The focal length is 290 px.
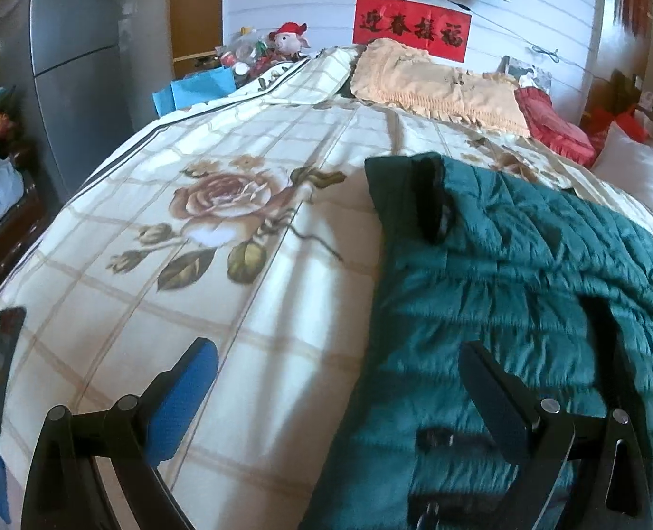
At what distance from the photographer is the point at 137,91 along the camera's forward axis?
1.23 metres

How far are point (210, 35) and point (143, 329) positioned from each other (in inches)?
57.83

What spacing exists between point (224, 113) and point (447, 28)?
100.8 centimetres

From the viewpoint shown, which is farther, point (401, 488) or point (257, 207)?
point (257, 207)

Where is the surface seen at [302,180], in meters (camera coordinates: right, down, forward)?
(-0.031, -0.108, 0.363)

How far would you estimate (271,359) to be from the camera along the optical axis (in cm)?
19.4

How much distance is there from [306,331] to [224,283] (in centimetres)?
8.7

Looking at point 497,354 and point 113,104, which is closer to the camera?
point 497,354

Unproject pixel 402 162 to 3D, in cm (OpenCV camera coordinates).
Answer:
(8.2, -11.1, 29.7)

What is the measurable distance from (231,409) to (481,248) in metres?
0.21

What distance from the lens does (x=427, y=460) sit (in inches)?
4.85

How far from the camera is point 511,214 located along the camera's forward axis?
0.694 feet

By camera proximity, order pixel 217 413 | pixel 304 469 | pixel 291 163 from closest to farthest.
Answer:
pixel 304 469
pixel 217 413
pixel 291 163

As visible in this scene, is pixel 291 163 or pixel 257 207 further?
pixel 291 163

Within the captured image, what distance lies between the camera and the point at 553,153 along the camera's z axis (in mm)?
647

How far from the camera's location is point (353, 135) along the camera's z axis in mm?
495

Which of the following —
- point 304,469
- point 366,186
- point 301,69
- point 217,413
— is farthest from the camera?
point 301,69

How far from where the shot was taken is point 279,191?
350mm

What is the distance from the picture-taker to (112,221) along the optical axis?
30.7 centimetres

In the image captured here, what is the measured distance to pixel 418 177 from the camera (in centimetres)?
26.1

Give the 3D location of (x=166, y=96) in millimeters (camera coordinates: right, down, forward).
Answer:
(-538, -558, 749)

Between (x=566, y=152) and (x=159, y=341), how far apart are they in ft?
3.81

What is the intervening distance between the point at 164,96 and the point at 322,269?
0.93 m
